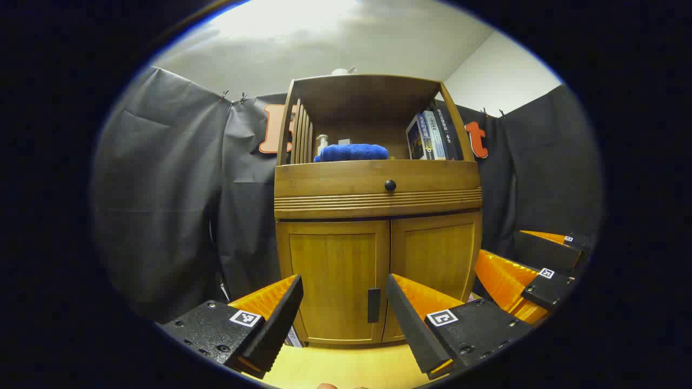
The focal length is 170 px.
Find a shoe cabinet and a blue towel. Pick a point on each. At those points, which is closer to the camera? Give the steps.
Shoe cabinet: at (378, 227), depth ≈ 37.3 cm
Blue towel: at (351, 152), depth ≈ 41.7 cm
Depths: 37.3 < 41.7
Closer to the camera: shoe cabinet
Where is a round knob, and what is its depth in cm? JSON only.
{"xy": [390, 185], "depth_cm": 36.1}
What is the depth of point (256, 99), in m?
0.786
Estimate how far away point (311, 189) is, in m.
0.380
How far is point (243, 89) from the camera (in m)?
0.820
